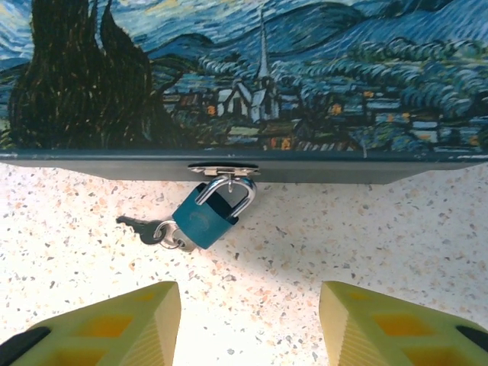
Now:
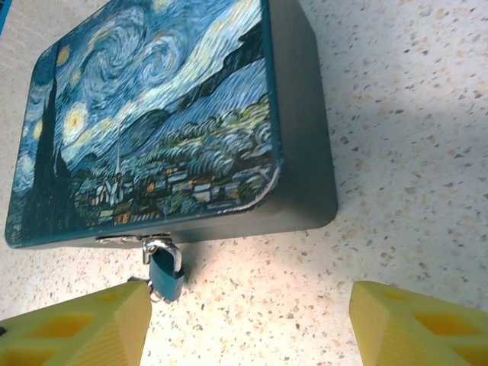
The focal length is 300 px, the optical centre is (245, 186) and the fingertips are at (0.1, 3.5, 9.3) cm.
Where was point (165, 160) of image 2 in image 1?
[361, 78]
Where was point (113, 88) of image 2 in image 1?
out of view
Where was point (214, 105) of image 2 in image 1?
[442, 27]
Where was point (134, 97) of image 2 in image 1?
out of view
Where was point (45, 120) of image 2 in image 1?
out of view
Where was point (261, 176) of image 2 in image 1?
out of view
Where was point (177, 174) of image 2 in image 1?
[383, 100]
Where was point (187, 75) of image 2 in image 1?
out of view
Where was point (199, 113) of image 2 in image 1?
[417, 31]
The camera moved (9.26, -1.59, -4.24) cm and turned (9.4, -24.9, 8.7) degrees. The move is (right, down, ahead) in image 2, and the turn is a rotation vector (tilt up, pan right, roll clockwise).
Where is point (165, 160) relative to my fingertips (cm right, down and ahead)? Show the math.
Same point in image 1: (361, 78)
Lens distortion: small
Without the rotation = (361, 78) rotated by (-9.4, 24.9, -8.7) degrees = (519, 76)
Shift in x = 519 − 165 = 354 px
Pixels from centre = 519 − 245 = 274 px
Depth = (focal length × move right − pixels from centre × move ahead) ÷ shift = (300 × 9.26 − 274 × (-4.24)) ÷ 354 = (2778 − (-1161.76)) ÷ 354 = 3939.76 ÷ 354 = 11.1 cm
Right of the camera = (x − centre x) × depth ÷ focal length = (165 − 245) × 11.1 ÷ 300 = -3.0 cm
Down from the camera = (y − centre y) × depth ÷ focal length = (160 − 186) × 11.1 ÷ 300 = -1.0 cm
Offset = (right, down, depth) − fingertips = (-3.0, -1.0, 11.1) − (0.1, 3.5, 9.3) = (-3.1, -4.5, 1.8) cm
Between the fingers? no
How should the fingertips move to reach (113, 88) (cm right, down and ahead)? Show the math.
Same point in image 1: out of view, so can't triangulate
Estimated depth ≈ 14.0 cm
Right of the camera = (x − centre x) × depth ÷ focal length = (113 − 245) × 14.0 ÷ 300 = -6.2 cm
Down from the camera = (y − centre y) × depth ÷ focal length = (88 − 186) × 14.0 ÷ 300 = -4.6 cm
Offset = (right, down, depth) − fingertips = (-6.2, -4.6, 14.0) − (0.1, 3.5, 9.3) = (-6.3, -8.1, 4.7) cm
Between the fingers? no
